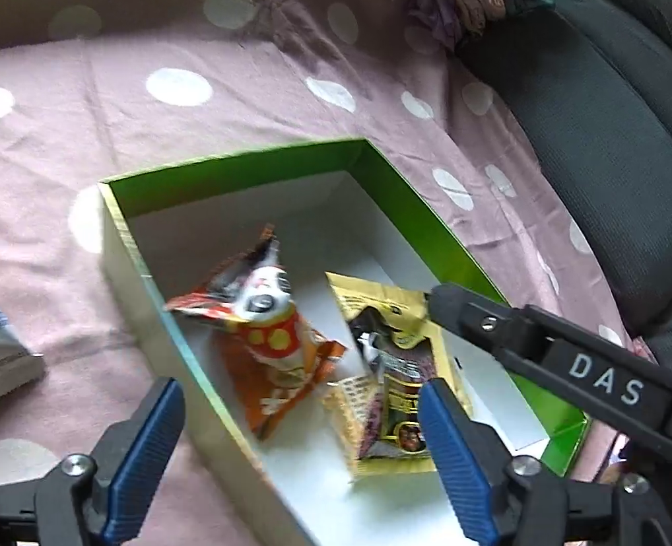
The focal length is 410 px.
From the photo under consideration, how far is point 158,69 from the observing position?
0.354 metres

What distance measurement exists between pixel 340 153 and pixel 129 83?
22.5 centimetres

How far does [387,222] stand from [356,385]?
13.3 cm

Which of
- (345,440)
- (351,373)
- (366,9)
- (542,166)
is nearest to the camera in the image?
(345,440)

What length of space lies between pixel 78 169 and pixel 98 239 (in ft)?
0.228

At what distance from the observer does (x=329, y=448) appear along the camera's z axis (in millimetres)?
219

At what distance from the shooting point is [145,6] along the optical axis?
1.264 feet

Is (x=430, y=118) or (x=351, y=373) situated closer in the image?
(x=351, y=373)

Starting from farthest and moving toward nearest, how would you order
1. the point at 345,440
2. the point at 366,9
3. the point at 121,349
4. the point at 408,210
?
the point at 366,9 > the point at 408,210 > the point at 345,440 > the point at 121,349

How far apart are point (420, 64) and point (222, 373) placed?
63.9 cm

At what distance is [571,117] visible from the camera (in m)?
0.641

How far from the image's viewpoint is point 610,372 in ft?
0.276

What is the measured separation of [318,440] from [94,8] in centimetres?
52.7

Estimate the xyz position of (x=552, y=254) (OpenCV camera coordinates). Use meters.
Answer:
(0.342, -0.030, 0.573)

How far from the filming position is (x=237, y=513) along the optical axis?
175 millimetres

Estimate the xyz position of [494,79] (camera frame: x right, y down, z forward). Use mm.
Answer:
(319, -382, 695)

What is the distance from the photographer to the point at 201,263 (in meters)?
0.253

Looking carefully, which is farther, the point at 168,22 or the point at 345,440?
the point at 168,22

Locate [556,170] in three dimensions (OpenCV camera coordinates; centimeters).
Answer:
(40.2, -18.5, 64.1)

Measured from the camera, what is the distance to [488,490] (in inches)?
2.75

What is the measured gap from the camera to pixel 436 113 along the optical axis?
1.991ft

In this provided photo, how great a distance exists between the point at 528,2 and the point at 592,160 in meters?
0.370

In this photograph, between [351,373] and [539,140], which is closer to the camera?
[351,373]
